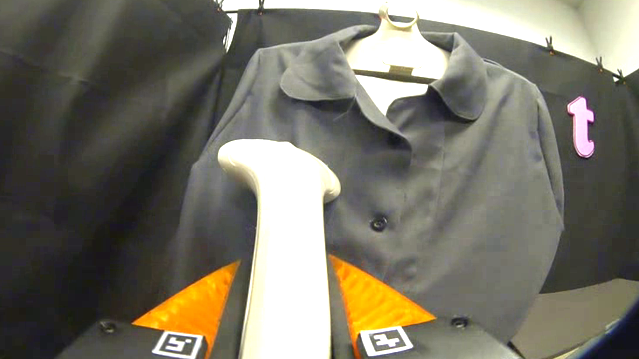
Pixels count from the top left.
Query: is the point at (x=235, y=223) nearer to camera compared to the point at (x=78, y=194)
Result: yes
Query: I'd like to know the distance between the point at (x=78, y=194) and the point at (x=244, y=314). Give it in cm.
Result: around 68.6 centimeters
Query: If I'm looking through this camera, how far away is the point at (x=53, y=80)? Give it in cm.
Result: around 39.0 centimeters
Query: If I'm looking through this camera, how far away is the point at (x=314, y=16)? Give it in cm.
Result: around 117.7 centimeters
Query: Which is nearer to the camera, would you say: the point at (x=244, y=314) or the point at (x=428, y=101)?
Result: the point at (x=244, y=314)
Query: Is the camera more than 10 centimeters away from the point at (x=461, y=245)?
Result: yes
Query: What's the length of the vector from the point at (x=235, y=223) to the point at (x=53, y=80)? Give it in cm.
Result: around 58.8 centimeters
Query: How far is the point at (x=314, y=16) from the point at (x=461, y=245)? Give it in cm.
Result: around 134.7 centimeters
